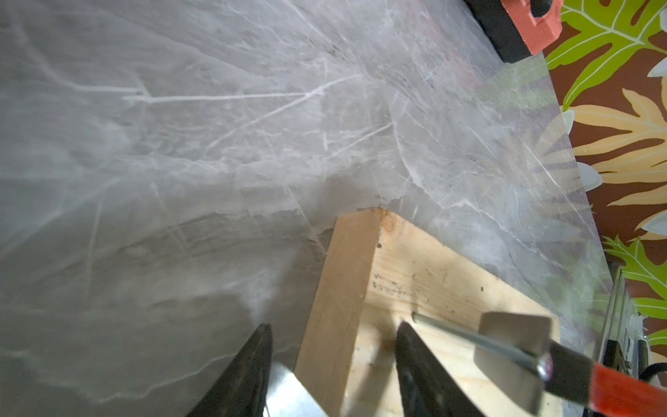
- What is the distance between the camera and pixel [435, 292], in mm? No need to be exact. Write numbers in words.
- One hundred fifteen millimetres
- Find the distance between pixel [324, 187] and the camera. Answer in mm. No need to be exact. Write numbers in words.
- One hundred thirty-eight millimetres
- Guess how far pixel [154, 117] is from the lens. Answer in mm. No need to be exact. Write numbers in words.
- Ninety-nine millimetres
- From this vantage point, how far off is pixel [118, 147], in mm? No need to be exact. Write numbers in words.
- Ninety-one millimetres
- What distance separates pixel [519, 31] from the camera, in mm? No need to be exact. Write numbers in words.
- Two hundred seventy-eight millimetres
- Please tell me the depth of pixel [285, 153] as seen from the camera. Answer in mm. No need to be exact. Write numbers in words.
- One hundred twenty-eight millimetres
